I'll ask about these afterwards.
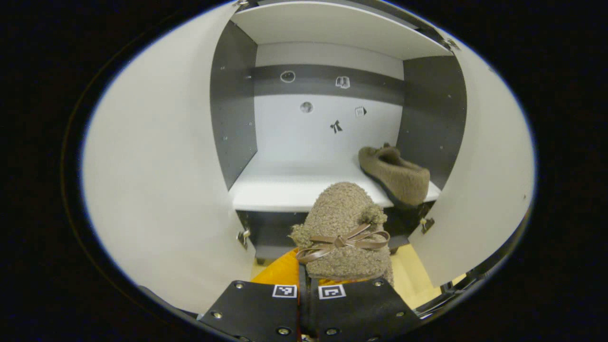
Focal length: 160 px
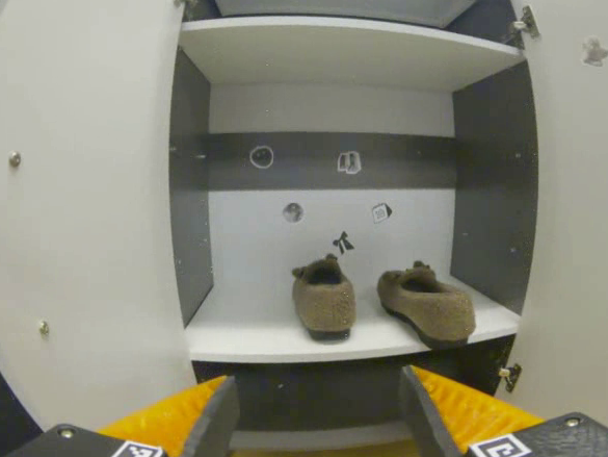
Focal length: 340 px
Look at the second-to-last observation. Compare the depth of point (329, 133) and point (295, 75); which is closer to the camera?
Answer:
point (295, 75)
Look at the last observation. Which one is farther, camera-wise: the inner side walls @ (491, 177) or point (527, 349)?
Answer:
inner side walls @ (491, 177)
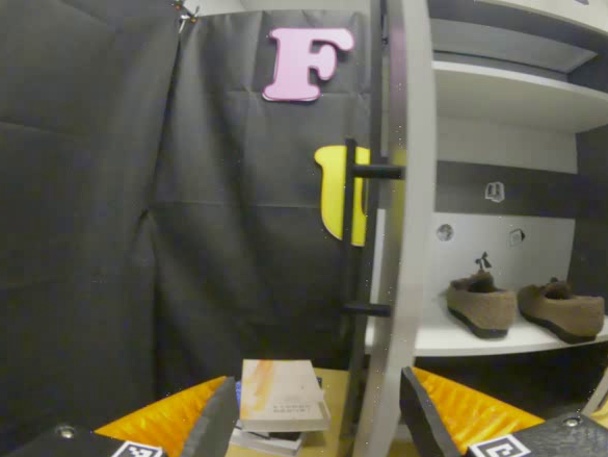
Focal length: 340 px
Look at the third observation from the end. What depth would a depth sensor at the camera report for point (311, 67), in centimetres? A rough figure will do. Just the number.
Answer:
28
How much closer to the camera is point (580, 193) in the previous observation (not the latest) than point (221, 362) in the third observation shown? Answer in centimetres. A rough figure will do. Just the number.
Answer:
71
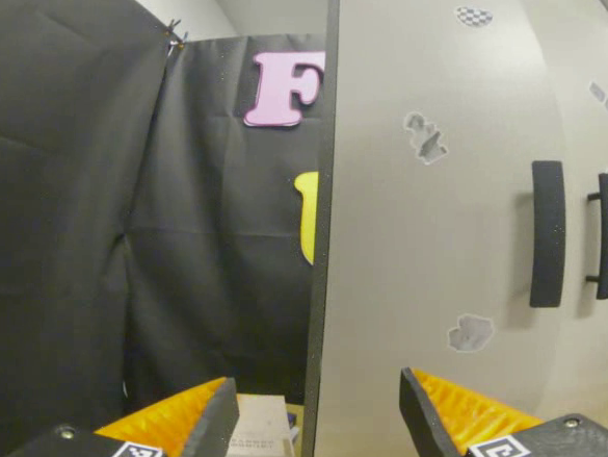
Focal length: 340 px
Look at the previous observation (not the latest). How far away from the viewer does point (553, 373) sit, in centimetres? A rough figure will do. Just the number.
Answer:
54
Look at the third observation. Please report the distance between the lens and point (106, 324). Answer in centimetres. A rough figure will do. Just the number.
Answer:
74
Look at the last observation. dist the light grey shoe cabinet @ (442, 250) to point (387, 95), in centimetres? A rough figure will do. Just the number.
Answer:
21
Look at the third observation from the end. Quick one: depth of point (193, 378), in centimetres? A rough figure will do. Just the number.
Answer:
40
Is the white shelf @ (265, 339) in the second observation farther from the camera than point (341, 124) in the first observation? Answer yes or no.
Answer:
Yes.
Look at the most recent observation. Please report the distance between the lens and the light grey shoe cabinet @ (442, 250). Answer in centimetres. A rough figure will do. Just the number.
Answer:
32
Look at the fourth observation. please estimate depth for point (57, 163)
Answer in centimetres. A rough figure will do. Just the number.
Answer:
64
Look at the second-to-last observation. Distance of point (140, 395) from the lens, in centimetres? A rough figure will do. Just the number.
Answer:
83
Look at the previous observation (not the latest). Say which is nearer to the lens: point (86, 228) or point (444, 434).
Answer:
point (444, 434)
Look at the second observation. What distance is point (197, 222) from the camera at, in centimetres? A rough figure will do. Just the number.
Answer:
54
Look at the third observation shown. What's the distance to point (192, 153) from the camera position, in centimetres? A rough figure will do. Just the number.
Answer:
92
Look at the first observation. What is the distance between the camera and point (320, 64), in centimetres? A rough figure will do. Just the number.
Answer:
28
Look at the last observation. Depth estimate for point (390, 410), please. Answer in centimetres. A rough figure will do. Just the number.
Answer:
34
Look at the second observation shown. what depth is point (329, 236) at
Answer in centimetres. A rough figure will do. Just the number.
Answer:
65
